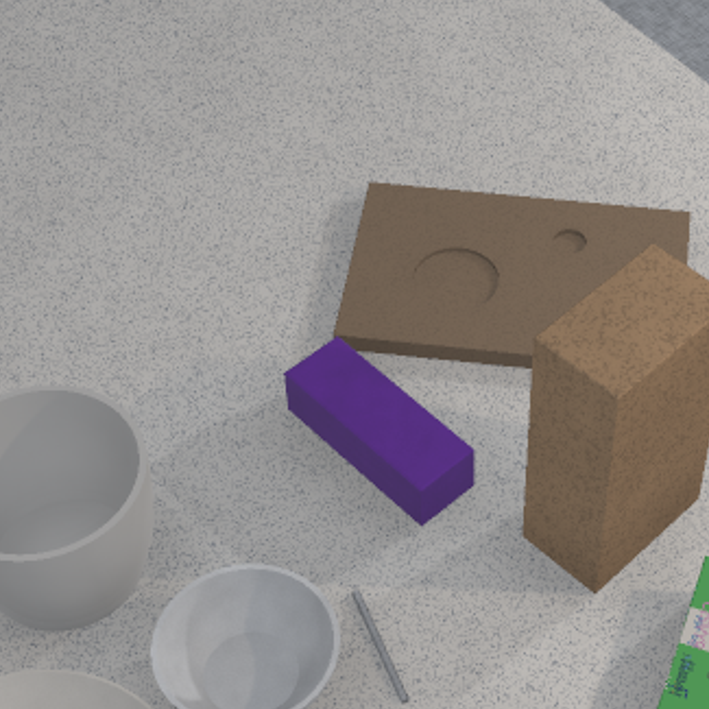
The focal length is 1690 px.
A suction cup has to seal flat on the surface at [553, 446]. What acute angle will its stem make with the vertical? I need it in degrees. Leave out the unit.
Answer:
90
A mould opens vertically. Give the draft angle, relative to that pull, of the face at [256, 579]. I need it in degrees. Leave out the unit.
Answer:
20
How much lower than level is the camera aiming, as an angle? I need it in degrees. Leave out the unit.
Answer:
50
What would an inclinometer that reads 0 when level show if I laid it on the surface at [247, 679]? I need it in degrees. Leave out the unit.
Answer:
0
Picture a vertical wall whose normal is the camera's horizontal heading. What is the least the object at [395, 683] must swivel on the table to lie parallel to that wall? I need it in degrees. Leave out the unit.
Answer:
69
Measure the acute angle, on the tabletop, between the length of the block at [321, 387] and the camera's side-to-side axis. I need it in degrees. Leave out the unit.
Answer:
48
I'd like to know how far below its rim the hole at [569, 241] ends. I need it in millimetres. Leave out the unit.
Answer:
4
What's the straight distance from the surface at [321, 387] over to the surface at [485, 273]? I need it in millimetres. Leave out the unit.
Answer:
145
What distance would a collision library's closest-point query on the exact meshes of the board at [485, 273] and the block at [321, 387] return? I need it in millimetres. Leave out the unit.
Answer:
18
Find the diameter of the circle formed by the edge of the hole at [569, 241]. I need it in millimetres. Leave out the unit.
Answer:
21
